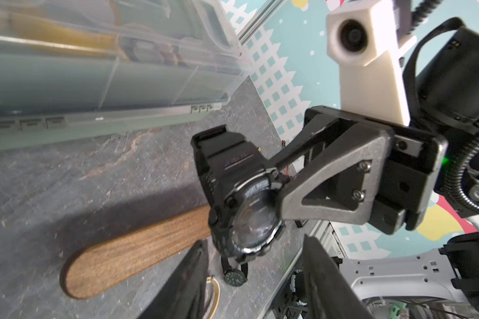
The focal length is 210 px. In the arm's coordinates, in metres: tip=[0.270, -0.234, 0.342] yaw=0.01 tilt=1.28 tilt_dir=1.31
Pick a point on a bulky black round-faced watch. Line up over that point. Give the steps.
Bulky black round-faced watch: at (254, 219)
Going straight down, the gripper lands at: (222, 260)
Gap right in the picture: about 0.008 m
Gap up in the picture: about 0.018 m
Picture right, in the arm's axes = (cos(yaw), sin(yaw)) = (cos(0.01), sin(0.01)) = (1.000, 0.010)
Picture up, in the arm's axes = (-sin(yaw), cos(yaw)) = (-0.010, 1.000)
Move = gap right * picture right + gap up * picture up = 0.008 * (1.000, 0.010) + 0.018 * (-0.010, 1.000) = (0.008, 0.018) m
Target = tip + move = (0.270, -0.234) + (0.008, 0.018) = (0.278, -0.216) m
Length of the move = sqrt(0.008^2 + 0.018^2) = 0.01970 m
Already lined up (within 0.02 m)? 0.01970 < 0.02, so yes
